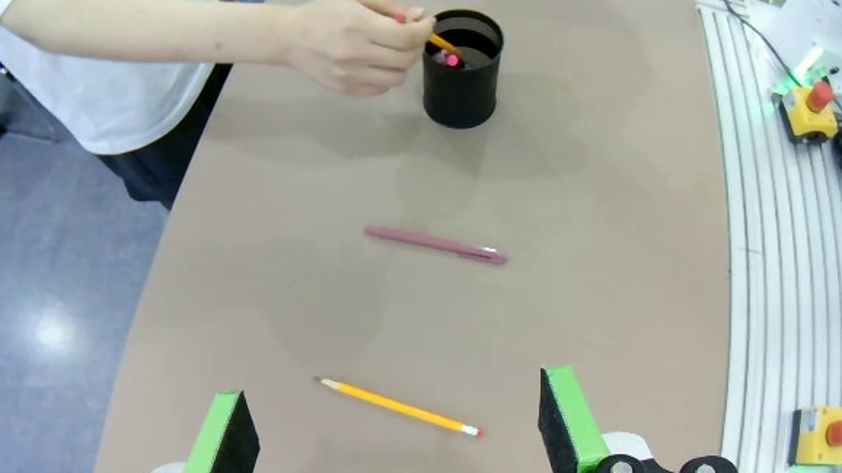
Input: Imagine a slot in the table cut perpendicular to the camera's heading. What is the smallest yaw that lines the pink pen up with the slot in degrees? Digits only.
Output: 14
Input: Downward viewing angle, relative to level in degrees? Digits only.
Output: 68
